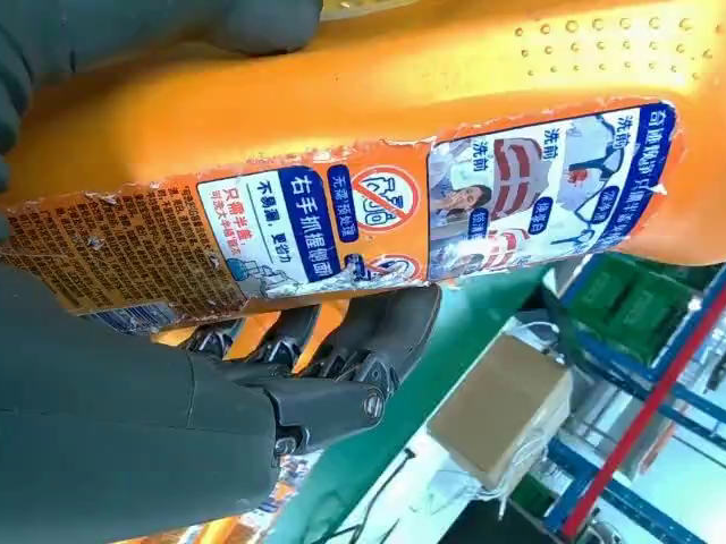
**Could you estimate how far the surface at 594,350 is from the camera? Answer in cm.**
237.0cm.

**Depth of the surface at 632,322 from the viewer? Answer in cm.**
233.7cm.

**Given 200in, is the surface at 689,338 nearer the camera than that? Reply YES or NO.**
YES.

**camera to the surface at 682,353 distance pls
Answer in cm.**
214.0cm.

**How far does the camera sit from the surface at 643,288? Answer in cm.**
239.7cm.

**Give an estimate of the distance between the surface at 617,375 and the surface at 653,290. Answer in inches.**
17.3in.

